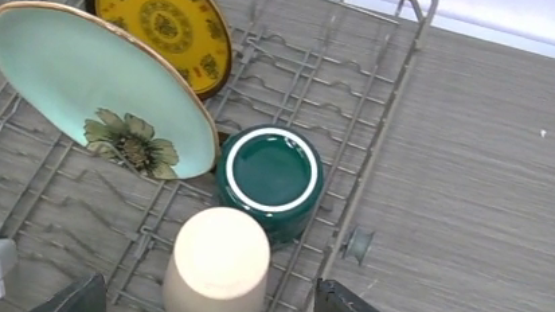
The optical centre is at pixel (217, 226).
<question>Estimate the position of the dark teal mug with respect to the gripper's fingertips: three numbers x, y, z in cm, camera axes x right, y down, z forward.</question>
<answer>[4.4, -6.3, 25.5]</answer>
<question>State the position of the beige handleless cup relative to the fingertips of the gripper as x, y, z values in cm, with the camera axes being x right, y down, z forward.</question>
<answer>[0.0, 2.0, 17.5]</answer>
